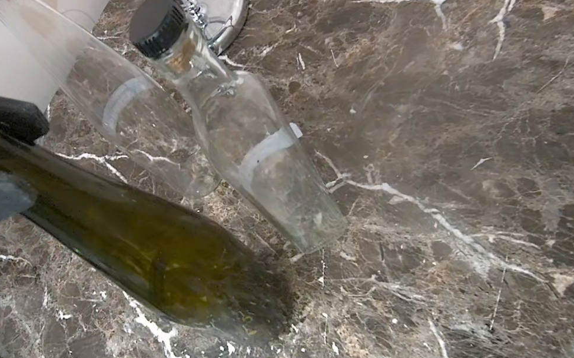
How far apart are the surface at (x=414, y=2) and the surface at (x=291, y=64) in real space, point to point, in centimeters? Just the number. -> 15.0
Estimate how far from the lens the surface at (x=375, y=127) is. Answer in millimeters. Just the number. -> 433
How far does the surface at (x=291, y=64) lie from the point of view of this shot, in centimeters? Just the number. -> 51.3
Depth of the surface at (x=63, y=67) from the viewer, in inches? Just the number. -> 12.3
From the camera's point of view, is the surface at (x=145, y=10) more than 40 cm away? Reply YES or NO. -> NO
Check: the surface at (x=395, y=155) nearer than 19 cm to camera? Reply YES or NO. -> NO
